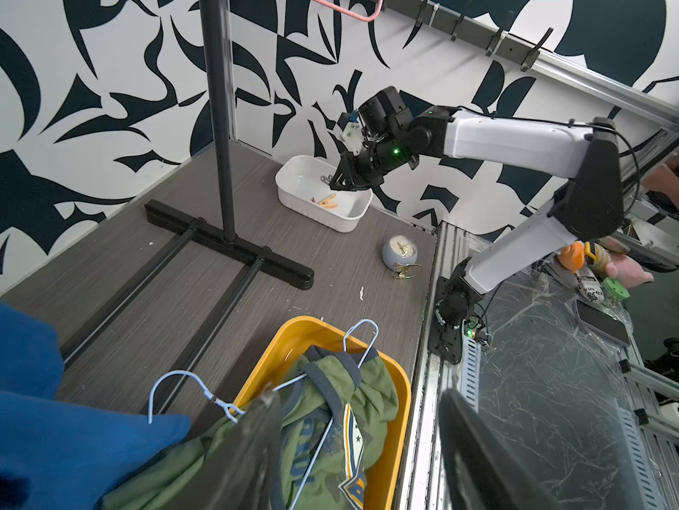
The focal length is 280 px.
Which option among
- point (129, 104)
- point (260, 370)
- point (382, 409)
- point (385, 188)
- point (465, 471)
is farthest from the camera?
point (385, 188)

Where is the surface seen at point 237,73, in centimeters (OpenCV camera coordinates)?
(-27.4, -46.5, 78.1)

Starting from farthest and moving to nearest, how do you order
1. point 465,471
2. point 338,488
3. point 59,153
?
1. point 59,153
2. point 338,488
3. point 465,471

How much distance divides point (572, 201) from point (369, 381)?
1.276 feet

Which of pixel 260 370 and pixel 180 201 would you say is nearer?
pixel 260 370

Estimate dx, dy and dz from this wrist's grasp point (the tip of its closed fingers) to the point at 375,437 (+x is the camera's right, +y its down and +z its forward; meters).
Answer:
(0.049, 0.199, 0.320)

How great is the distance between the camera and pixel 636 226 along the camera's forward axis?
1.036m

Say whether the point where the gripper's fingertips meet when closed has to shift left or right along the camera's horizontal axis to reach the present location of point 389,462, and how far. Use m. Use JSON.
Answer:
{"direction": "right", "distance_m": 0.069}

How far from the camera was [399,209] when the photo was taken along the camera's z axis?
90.1 cm

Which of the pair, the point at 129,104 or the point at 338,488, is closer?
the point at 338,488

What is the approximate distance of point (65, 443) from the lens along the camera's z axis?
213 mm

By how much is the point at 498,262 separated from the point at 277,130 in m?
0.691

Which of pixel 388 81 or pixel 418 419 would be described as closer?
pixel 418 419

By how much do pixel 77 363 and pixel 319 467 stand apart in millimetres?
403

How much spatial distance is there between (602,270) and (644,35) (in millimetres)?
585

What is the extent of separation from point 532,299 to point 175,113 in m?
1.024

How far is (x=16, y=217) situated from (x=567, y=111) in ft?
3.440

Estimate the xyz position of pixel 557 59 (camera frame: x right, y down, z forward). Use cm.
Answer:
(42.5, -35.5, 51.8)

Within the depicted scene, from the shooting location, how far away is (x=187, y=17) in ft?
2.063

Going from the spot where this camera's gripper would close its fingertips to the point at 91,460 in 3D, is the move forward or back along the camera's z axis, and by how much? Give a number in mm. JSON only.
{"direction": "forward", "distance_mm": 154}

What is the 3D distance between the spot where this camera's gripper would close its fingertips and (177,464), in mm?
369

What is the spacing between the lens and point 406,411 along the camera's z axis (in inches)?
17.90

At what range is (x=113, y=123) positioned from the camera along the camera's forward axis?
579 mm

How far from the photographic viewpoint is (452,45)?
0.576 metres

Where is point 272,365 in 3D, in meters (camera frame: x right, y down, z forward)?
(-0.112, 0.177, 0.502)

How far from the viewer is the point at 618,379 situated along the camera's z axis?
659mm

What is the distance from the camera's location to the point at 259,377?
0.462m
